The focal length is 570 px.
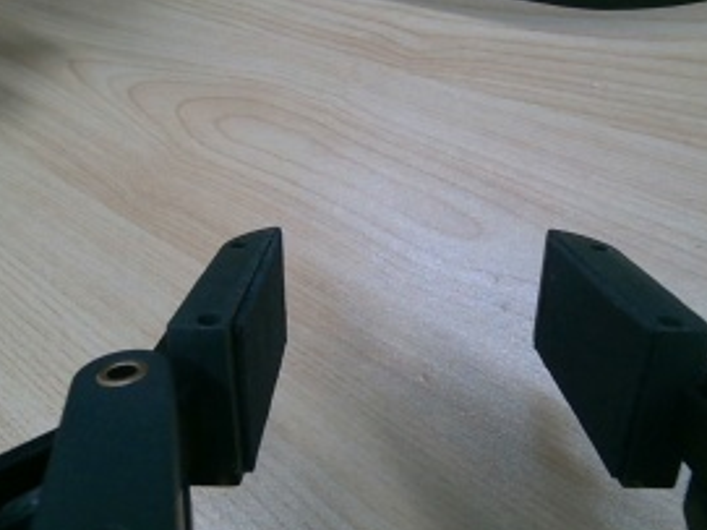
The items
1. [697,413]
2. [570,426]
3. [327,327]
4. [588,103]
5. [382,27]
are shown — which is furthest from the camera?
[382,27]

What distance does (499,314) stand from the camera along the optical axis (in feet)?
0.426

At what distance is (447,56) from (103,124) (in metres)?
0.127

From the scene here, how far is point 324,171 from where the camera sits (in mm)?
170

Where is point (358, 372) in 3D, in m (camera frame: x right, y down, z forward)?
(0.001, 0.024, 0.131)

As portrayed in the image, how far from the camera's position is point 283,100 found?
193mm

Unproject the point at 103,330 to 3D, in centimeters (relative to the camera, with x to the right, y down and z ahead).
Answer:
(-6.8, 1.8, 15.5)

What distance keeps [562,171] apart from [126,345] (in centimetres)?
12.4

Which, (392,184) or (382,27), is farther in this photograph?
(382,27)

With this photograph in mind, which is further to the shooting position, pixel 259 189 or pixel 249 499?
pixel 259 189

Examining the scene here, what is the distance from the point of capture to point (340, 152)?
17.2 centimetres

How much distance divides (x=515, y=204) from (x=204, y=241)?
3.44 inches

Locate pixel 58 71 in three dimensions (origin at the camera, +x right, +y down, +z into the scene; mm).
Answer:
(-124, -82, 239)

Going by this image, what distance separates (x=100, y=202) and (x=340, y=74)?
0.090 metres

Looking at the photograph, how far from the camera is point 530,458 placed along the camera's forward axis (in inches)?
4.40

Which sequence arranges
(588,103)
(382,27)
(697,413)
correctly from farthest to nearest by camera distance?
(382,27)
(588,103)
(697,413)

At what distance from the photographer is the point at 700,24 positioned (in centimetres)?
16.6

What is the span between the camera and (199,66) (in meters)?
0.216

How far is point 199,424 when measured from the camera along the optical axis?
0.073 meters

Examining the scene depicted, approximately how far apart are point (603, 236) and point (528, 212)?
0.019 metres

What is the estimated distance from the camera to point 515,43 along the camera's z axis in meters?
0.181

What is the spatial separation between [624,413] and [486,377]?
1.91 inches

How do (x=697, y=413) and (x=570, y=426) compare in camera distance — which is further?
(x=570, y=426)
